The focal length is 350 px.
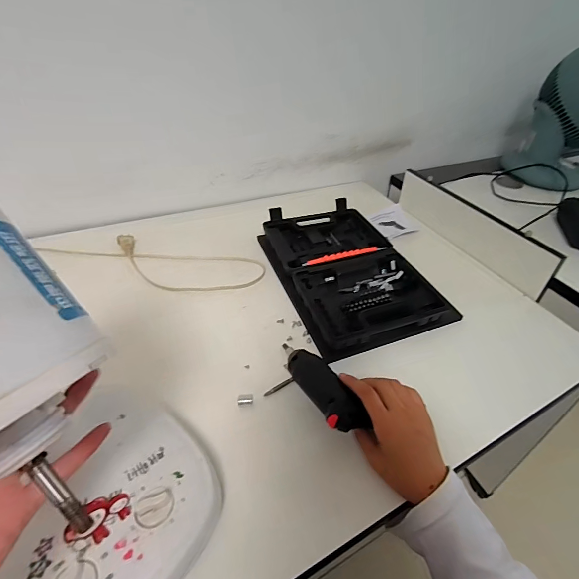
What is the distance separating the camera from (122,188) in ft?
2.244

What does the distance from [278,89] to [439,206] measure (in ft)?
1.464

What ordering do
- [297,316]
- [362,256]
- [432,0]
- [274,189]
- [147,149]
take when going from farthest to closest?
[432,0] → [274,189] → [147,149] → [362,256] → [297,316]

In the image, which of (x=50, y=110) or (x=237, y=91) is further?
(x=237, y=91)

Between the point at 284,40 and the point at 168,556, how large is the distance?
93.5 centimetres

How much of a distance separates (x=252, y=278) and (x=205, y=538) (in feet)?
1.271

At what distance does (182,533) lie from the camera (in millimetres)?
307

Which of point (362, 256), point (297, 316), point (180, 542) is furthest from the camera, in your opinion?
point (362, 256)

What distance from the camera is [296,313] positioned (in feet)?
1.822

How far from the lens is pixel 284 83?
2.628 ft

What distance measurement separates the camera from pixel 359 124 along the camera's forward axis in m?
0.868

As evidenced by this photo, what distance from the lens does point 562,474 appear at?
3.807 feet

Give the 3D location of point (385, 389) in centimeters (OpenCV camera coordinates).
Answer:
(10.9, 11.1, 38.3)

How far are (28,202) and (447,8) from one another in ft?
4.623

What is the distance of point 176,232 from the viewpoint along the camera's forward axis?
731mm

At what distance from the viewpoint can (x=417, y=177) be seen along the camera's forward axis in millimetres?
752

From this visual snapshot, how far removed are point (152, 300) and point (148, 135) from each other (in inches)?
13.55

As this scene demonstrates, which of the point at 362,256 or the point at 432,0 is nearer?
the point at 362,256

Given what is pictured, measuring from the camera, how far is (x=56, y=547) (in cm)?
29.9

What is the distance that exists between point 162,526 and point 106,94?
0.658 m

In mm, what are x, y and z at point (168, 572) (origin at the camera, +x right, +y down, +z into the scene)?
(-93, 223, 292)

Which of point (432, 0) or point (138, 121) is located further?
point (432, 0)

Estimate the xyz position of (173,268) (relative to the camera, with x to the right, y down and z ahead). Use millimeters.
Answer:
(-200, -39, 646)
